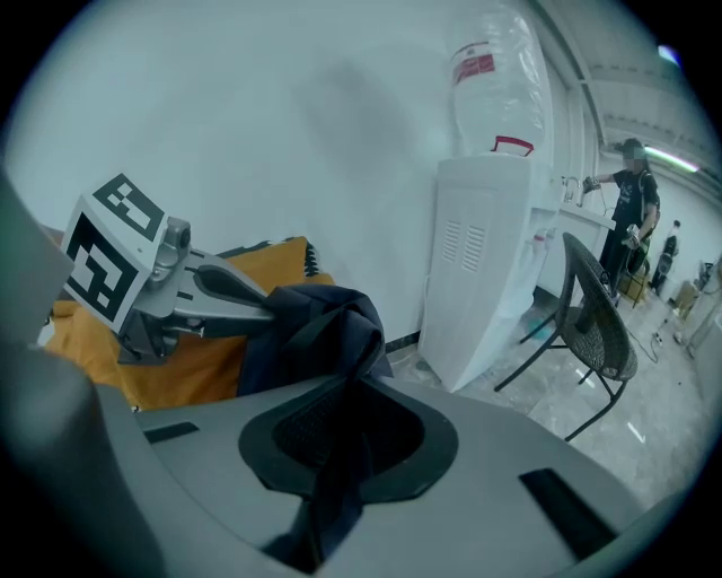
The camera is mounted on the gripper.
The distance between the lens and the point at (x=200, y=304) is 10.6 cm.
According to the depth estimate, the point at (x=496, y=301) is 36.7 cm from the camera.
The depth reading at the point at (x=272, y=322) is 15.5 cm.
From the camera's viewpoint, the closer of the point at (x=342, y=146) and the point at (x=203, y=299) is the point at (x=203, y=299).
